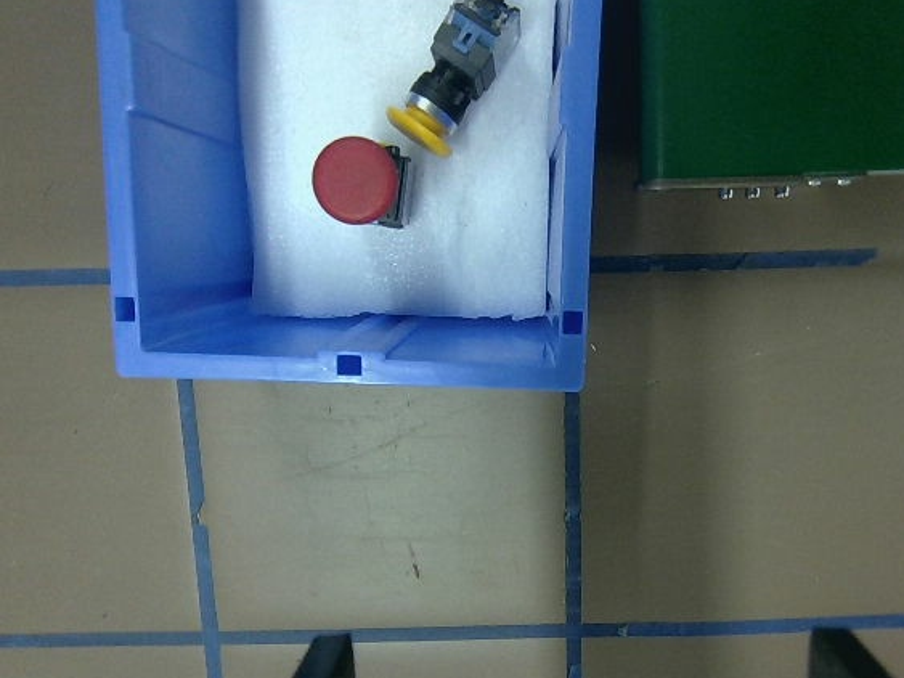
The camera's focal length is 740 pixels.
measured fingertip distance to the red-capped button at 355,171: 24.4 cm
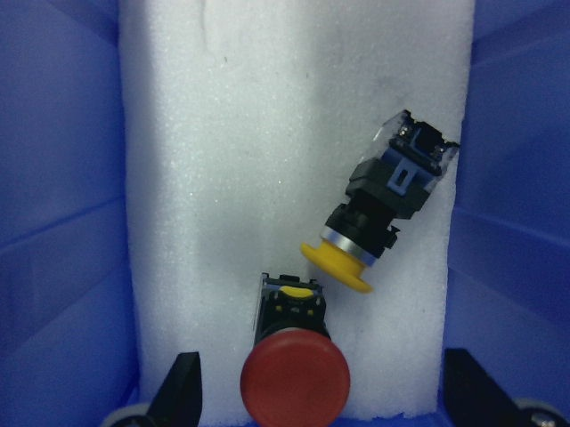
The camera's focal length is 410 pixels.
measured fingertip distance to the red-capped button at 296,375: 2.2 cm
